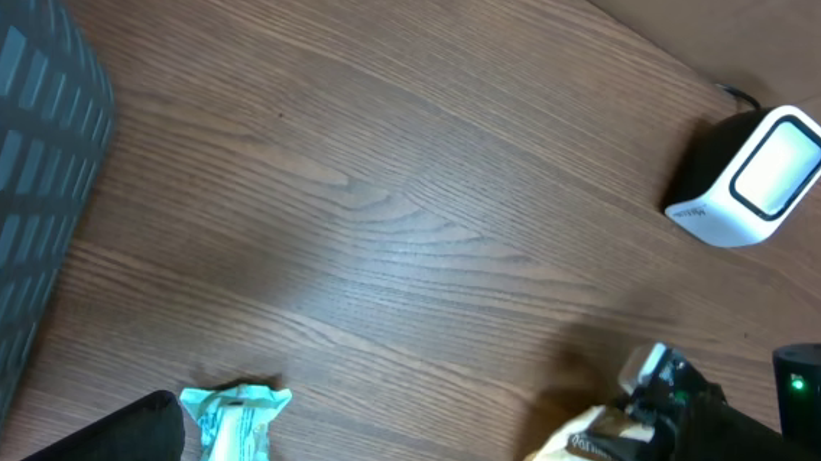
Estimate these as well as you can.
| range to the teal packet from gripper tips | 292 mm |
